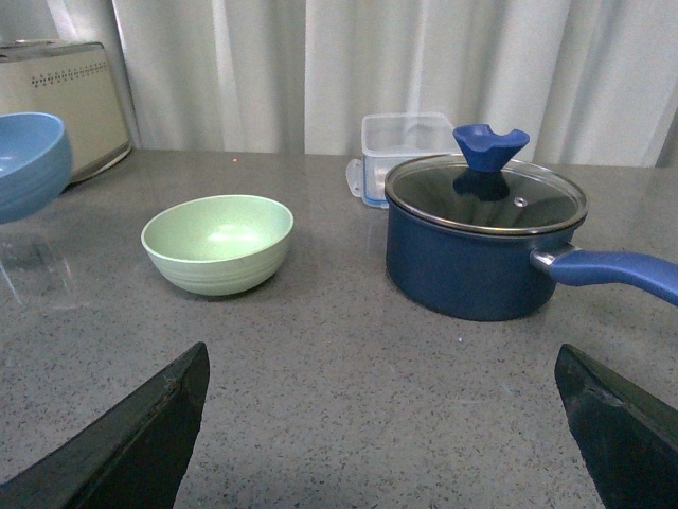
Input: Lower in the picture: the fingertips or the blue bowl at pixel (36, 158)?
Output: The fingertips
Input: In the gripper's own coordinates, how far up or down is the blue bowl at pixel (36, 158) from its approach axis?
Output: Down 2.9 cm
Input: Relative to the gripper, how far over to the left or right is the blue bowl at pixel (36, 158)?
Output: Left 25.5 cm
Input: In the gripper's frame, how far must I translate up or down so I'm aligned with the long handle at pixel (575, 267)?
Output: Down 7.3 cm
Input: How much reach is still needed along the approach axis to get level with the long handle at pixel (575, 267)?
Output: 16.2 cm
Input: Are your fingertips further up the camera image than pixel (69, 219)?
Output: No
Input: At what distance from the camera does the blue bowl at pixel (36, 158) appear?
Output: 33.9 cm
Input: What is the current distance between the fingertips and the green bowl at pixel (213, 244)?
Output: 35.7 cm
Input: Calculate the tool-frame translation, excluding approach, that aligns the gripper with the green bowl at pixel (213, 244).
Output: Left 13.7 cm, down 13.2 cm
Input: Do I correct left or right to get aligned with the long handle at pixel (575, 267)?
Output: Right
